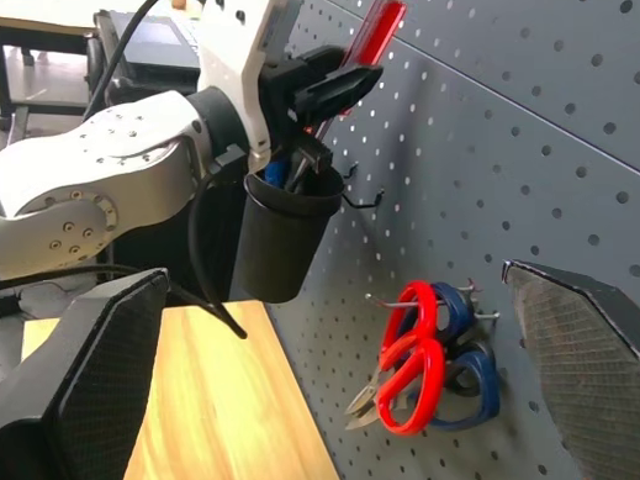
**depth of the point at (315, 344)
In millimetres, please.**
517 mm

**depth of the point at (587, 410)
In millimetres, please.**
79 mm

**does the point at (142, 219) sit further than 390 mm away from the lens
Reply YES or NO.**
NO

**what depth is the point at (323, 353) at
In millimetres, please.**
500 mm

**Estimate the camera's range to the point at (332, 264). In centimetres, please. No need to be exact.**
47 cm

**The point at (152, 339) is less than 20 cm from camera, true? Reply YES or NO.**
YES

